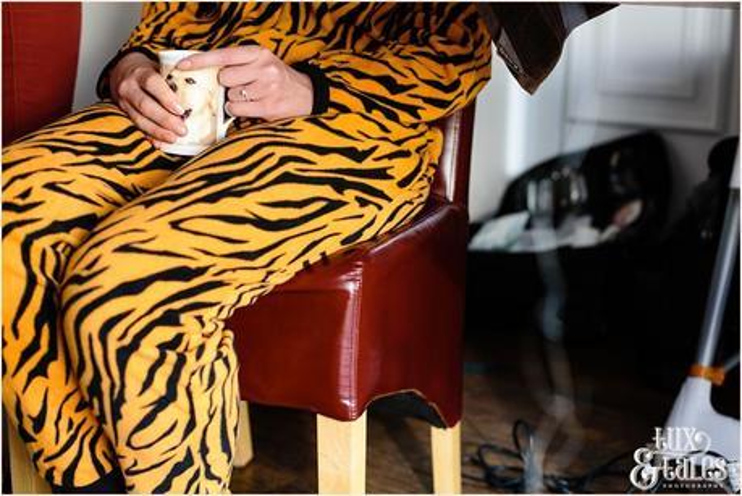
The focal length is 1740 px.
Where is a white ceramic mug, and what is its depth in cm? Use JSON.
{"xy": [196, 104], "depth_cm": 169.8}
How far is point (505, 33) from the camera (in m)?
1.597
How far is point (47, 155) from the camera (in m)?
1.686
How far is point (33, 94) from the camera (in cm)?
199.7
